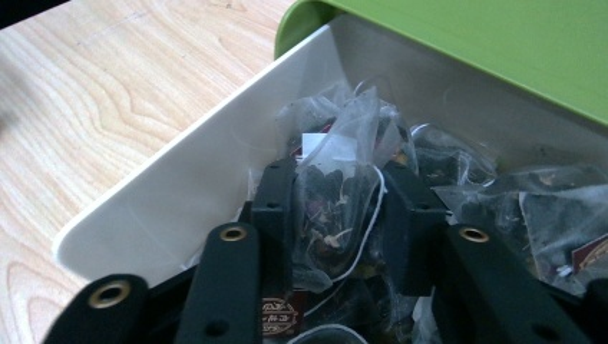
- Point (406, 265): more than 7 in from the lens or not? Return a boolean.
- False
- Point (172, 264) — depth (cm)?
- Around 10.9 cm
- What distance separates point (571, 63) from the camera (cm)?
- Around 8.9 cm
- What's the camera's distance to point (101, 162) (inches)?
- Around 8.7 in
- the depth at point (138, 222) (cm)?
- Around 9.0 cm
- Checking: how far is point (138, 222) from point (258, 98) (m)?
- Around 0.053 m
